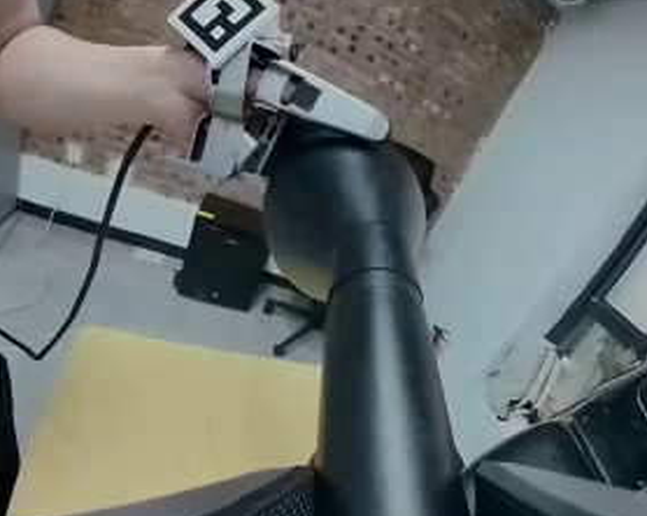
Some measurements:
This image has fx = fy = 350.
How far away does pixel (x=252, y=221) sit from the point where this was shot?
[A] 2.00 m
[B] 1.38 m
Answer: [A] 2.00 m
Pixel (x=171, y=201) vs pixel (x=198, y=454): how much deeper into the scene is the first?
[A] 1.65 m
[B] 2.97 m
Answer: [A] 1.65 m
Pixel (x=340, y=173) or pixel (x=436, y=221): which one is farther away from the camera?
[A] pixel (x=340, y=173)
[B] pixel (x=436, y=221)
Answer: [B] pixel (x=436, y=221)
